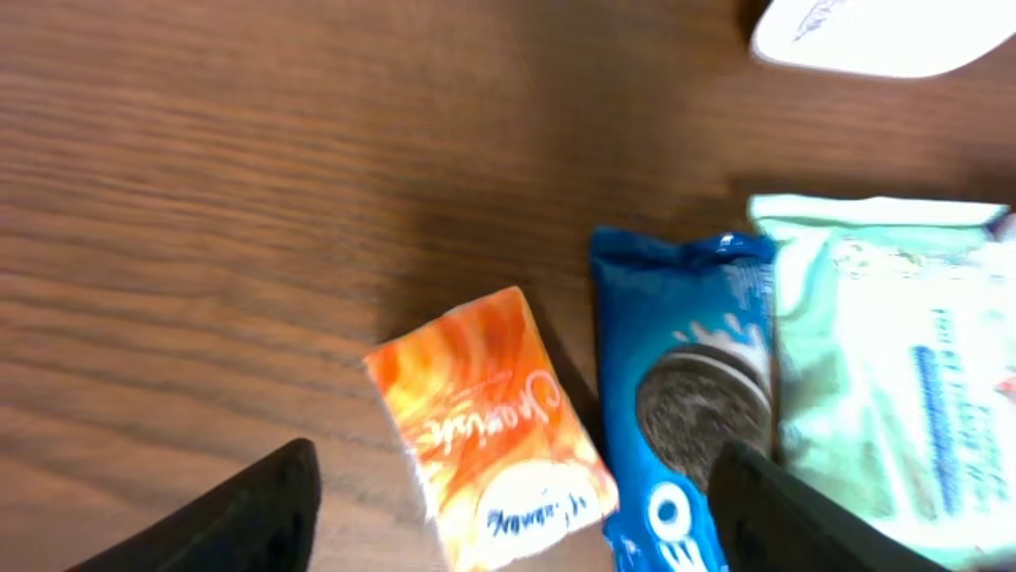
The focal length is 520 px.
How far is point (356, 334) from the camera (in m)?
0.181
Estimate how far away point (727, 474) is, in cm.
9.1
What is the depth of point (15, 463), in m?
0.168
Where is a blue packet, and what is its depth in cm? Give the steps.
Position in the image: (683, 293)
Endpoints: (602, 399), (769, 402)
Size in pixels = √((769 − 602)² + (402 − 399)²) = 167 px
Actual size ≈ 4.9 cm
Distance = focal length × actual size / size in pixels = 520 × 4.9 / 167 = 15.3 cm
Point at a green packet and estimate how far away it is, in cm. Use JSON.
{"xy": [894, 291], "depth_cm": 15.1}
